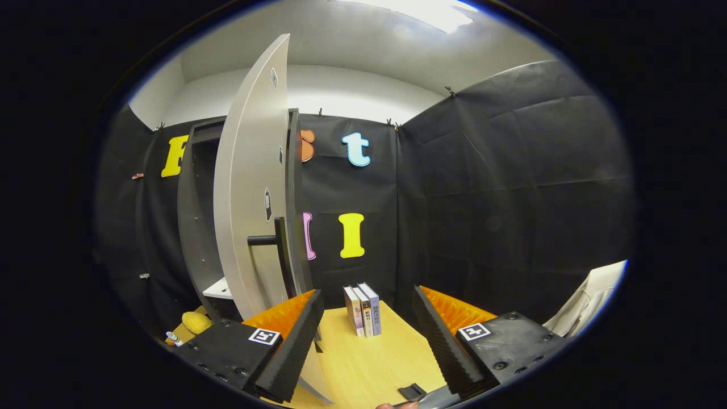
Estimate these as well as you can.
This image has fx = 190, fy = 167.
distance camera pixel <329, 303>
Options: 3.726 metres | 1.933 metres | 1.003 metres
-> 1.003 metres
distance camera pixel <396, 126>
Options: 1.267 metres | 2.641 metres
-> 1.267 metres
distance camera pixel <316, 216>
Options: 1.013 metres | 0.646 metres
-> 1.013 metres
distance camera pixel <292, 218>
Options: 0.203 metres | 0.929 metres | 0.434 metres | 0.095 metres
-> 0.434 metres
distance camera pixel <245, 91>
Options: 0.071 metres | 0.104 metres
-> 0.104 metres
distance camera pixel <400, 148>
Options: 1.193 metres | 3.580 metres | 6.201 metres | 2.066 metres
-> 1.193 metres
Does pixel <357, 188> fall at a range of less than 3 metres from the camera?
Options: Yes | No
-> Yes
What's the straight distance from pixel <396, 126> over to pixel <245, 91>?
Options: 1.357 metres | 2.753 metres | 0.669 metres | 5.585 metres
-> 1.357 metres
